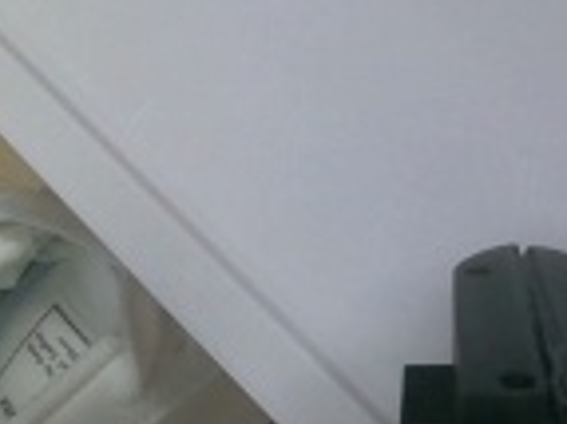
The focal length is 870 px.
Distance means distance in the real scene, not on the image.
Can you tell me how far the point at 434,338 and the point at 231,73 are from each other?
0.06m

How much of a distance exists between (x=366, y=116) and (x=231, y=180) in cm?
2.1

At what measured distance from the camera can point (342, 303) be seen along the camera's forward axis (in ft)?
0.38

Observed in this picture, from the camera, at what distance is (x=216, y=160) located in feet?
0.42

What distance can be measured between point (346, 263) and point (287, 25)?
0.04 meters

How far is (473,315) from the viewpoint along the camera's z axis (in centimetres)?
8.3

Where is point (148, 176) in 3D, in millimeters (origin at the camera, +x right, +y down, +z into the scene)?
(-18, -5, 128)

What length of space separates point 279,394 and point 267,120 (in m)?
0.04

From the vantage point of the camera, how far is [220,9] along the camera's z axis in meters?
0.14

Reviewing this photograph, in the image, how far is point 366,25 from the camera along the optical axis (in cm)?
13.1

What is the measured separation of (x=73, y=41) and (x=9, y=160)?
0.21m

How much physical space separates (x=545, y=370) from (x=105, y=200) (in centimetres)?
7.3

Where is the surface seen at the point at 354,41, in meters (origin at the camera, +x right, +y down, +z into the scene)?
(0.011, -0.025, 0.131)

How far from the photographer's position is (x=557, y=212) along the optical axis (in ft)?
0.35

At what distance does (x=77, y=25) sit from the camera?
14.1 cm

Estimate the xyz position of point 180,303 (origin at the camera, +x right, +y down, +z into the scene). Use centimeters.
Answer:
(-1.3, 1.2, 11.9)

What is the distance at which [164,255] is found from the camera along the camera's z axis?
0.401ft

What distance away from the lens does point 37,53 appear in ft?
0.46
